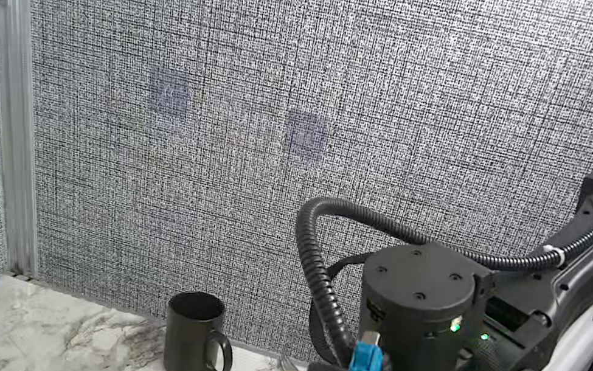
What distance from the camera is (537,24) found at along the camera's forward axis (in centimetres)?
58.1

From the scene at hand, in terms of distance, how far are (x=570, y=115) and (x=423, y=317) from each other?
53.5 cm

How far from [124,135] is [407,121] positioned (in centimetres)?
46.0

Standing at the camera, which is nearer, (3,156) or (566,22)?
(566,22)

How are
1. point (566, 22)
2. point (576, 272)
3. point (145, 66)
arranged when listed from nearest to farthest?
point (576, 272), point (566, 22), point (145, 66)

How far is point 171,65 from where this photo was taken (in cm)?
67.3

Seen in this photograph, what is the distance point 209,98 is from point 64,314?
1.307ft

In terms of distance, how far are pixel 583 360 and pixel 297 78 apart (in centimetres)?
48.6

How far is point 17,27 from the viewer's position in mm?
687

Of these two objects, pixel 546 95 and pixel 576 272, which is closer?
pixel 576 272

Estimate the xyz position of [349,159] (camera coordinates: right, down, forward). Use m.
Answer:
(0.083, -0.033, 0.649)

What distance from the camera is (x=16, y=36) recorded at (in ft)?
2.261

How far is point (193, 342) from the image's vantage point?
21.10 inches

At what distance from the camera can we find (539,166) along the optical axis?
23.80 inches

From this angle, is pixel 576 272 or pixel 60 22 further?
pixel 60 22

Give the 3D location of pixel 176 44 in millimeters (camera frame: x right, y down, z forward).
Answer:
(-186, -198, 667)

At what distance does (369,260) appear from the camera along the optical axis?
217 millimetres

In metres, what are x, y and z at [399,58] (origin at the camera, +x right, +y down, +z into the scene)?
(0.146, -0.164, 0.616)

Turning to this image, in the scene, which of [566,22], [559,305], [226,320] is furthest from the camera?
[226,320]

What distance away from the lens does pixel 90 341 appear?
0.577 m

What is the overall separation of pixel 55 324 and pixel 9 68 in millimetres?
401

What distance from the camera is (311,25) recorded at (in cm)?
62.9

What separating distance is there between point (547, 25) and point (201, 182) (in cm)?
53.7
